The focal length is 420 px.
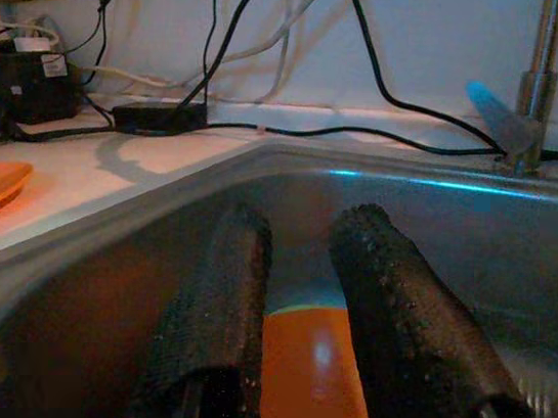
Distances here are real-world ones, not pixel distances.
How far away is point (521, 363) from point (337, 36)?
375mm

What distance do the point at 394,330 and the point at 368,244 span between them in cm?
2.1

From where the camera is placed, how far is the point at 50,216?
31.0cm

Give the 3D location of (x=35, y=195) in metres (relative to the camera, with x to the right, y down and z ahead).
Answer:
(-0.210, -0.012, 0.351)

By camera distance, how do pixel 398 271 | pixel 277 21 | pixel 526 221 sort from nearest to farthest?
pixel 398 271
pixel 526 221
pixel 277 21

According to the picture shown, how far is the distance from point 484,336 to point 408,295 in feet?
0.04

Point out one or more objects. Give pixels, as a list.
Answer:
- bowl [307,358]

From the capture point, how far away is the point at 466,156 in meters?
0.42

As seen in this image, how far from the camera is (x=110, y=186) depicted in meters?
0.37

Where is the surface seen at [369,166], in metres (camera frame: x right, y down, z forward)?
(0.089, -0.043, 0.405)

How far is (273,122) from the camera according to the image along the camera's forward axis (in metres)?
0.53

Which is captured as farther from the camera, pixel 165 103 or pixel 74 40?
pixel 74 40

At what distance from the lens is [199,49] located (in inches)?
21.34

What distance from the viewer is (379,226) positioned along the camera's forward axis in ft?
0.29

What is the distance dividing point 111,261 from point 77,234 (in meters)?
0.03

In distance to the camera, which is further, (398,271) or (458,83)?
(458,83)

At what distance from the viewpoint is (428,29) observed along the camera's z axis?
0.40 metres

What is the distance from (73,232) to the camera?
282 millimetres
